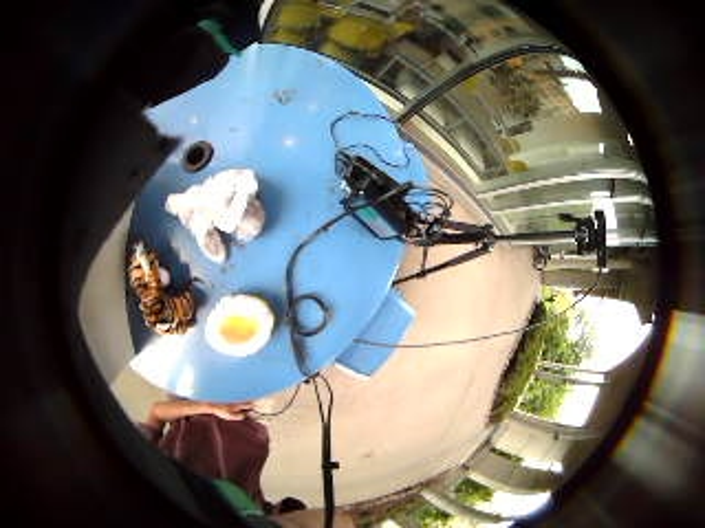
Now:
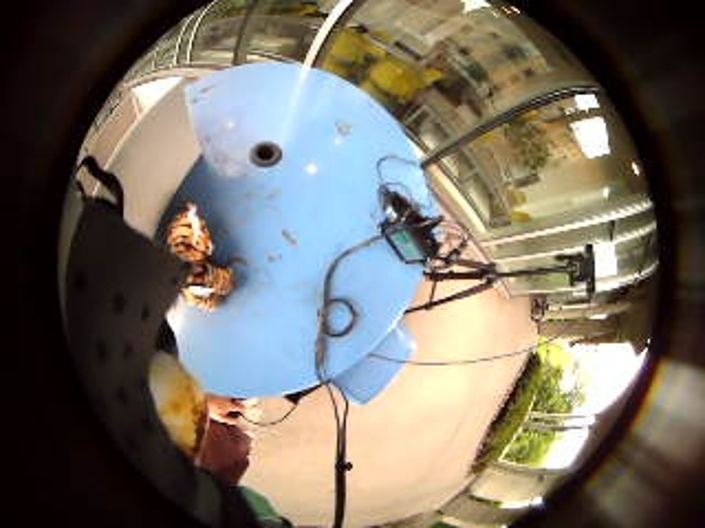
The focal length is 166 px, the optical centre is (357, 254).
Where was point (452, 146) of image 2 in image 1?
[433, 95]
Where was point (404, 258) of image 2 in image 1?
[377, 235]
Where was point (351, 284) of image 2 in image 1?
[316, 277]
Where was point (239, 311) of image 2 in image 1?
[208, 328]
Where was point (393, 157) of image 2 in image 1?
[353, 114]
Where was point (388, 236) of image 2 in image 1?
[354, 212]
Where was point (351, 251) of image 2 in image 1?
[309, 241]
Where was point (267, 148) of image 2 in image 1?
[197, 150]
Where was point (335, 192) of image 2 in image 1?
[280, 174]
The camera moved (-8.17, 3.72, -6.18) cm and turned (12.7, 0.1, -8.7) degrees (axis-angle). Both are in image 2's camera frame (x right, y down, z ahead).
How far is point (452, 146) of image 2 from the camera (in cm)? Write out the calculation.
Same point in image 1: (433, 95)
Lens distortion: too large to triangulate
Estimated depth ≈ 83.8 cm
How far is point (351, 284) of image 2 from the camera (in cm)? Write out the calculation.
Same point in image 1: (316, 277)
Lens distortion: small
Corrected for the turn = (316, 277) rotated by (-12.7, -0.1, 8.7) degrees = (307, 309)
Shift in x = 307 - 351 = -44 px
Pixels from centre = 307 - 357 = -50 px
Depth = (focal length × move right - pixels from centre × move ahead) / shift = (166 × (-8.17) - (-50) × (-6.18)) / (-44) = (-1356.22 - 309) / (-44) = -1665.22 / (-44) = 37.8 cm
